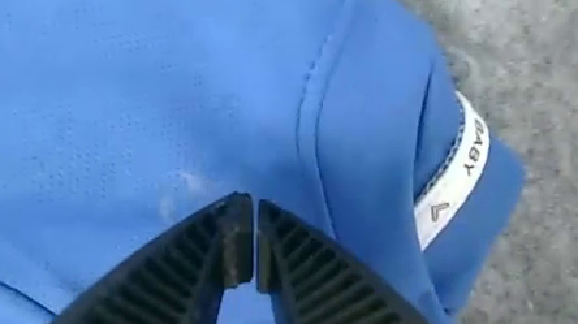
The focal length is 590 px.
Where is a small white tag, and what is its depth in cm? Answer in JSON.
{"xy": [453, 175], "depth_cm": 13.6}
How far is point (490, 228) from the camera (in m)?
0.144
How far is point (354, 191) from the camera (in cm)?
13.4
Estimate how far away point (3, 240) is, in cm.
13.4
